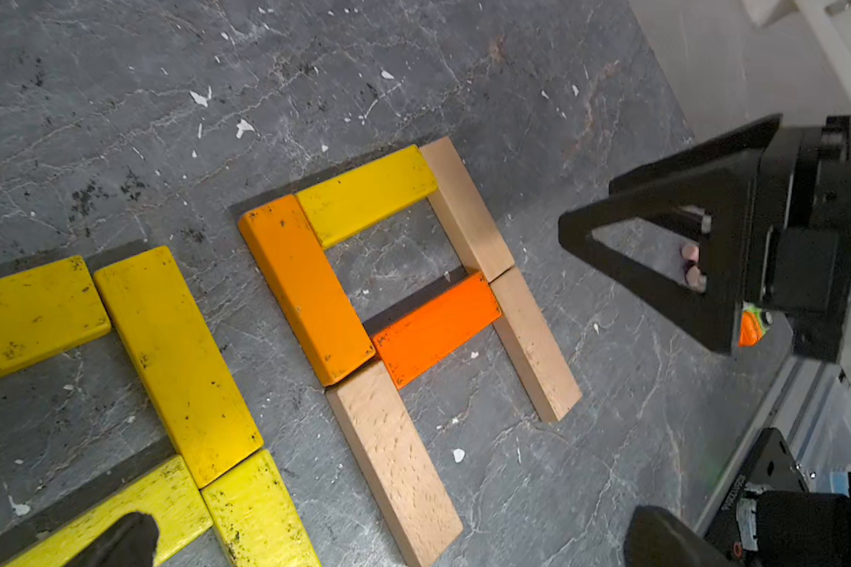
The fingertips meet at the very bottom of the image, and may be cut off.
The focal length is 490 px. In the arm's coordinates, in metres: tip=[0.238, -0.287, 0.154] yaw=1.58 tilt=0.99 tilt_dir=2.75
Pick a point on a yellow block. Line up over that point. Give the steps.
Yellow block: pixel (260, 529)
Where the gripper would land: (231, 523)
Gap right in the picture ~ 0.012 m
Gap up in the picture ~ -0.003 m
Picture right, in the arm's axes = (cos(yaw), sin(yaw)) = (cos(1.58), sin(1.58)) = (-0.009, 1.000)
Picture up, in the arm's axes = (-sin(yaw), cos(yaw)) = (-1.000, -0.009)
Move = gap right * picture right + gap up * picture up = 0.012 * (-0.009, 1.000) + (-0.003) * (-1.000, -0.009) = (0.003, 0.012) m
Goal = tip + move = (0.238, -0.287) + (0.003, 0.012) = (0.241, -0.275) m
Distance to move = sqrt(0.003**2 + 0.012**2) = 0.012 m
Lined up before the move (within 0.02 m)? 0.012 < 0.02, so yes
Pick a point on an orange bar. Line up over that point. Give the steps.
Orange bar: pixel (428, 335)
Where the gripper would land: (231, 523)
Gap right in the picture ~ 0.095 m
Gap up in the picture ~ 0.083 m
Picture right, in the arm's axes = (cos(yaw), sin(yaw)) = (cos(1.58), sin(1.58)) = (-0.009, 1.000)
Picture up, in the arm's axes = (-sin(yaw), cos(yaw)) = (-1.000, -0.009)
Move = gap right * picture right + gap up * picture up = 0.095 * (-0.009, 1.000) + 0.083 * (-1.000, -0.009) = (-0.084, 0.094) m
Goal = tip + move = (0.238, -0.287) + (-0.084, 0.094) = (0.154, -0.193) m
Distance to move = sqrt((-0.084)**2 + 0.094**2) = 0.126 m
Lined up before the move (within 0.02 m)? 0.126 >= 0.02, so no
